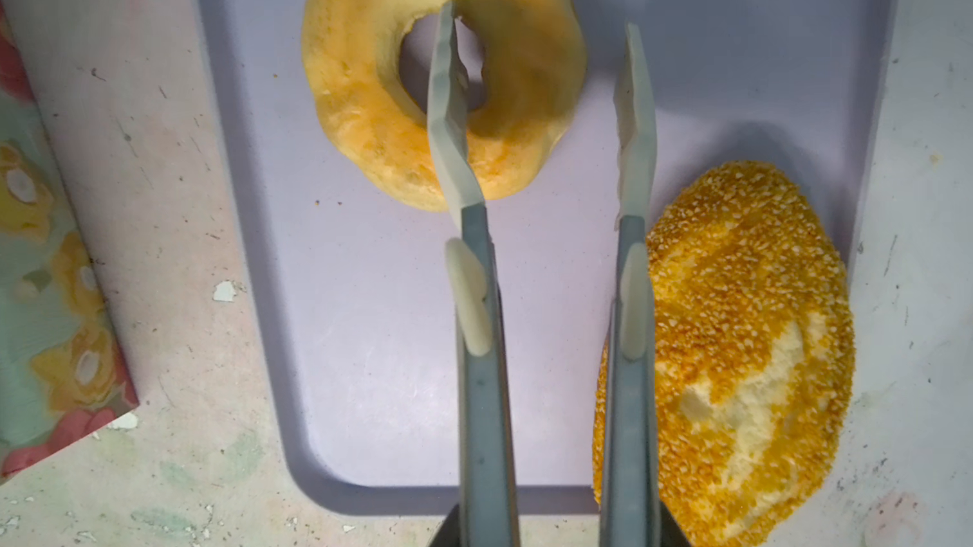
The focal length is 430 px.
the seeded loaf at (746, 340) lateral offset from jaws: right 7.0 cm
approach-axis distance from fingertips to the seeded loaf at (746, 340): 6.5 cm
